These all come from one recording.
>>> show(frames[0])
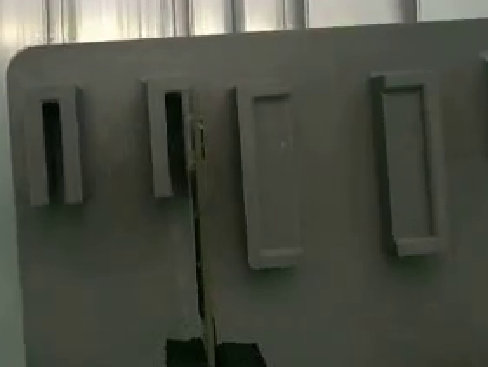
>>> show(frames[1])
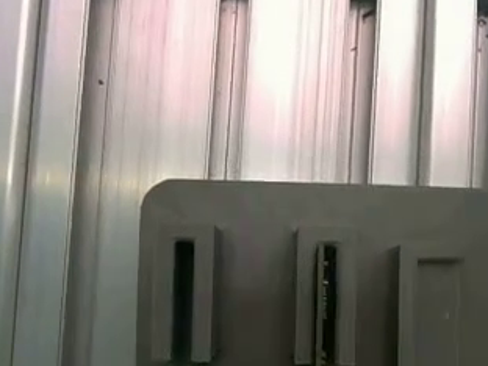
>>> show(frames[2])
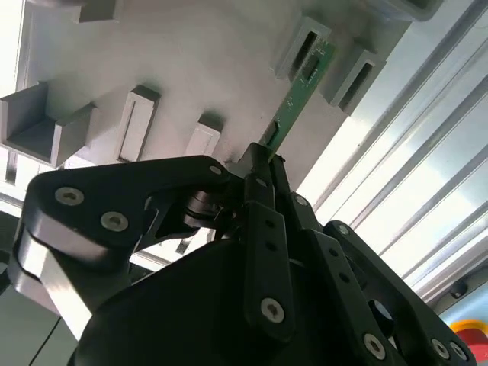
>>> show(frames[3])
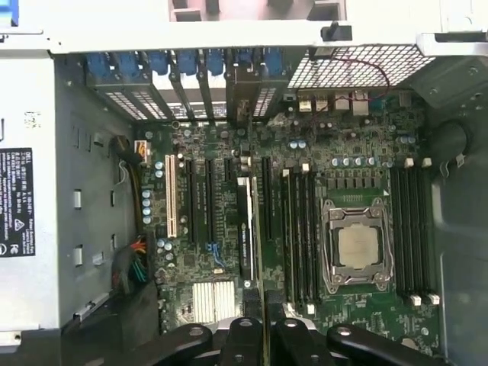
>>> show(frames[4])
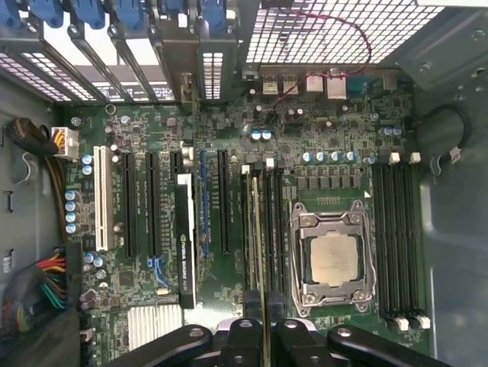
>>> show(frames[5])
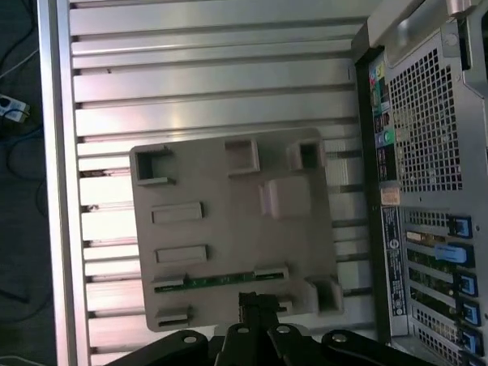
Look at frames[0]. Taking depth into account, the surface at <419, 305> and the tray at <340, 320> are 2.7 centimeters apart.
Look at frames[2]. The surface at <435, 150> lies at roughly 21.8 centimeters from the camera.
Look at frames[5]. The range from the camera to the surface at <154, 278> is 34.7 centimeters.
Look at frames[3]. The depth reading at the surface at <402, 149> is 33.9 centimeters.
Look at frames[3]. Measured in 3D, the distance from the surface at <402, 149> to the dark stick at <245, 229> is 21.0 centimeters.
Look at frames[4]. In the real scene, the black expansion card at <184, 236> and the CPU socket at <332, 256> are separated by 14.1 centimeters, point to point.
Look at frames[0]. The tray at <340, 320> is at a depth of 23.6 centimeters.
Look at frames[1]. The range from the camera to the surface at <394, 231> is 17.4 centimeters.
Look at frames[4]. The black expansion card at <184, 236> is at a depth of 19.7 centimeters.
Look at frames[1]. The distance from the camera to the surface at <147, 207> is 18.2 centimeters.
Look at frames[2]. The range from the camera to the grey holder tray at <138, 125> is 20.5 centimeters.
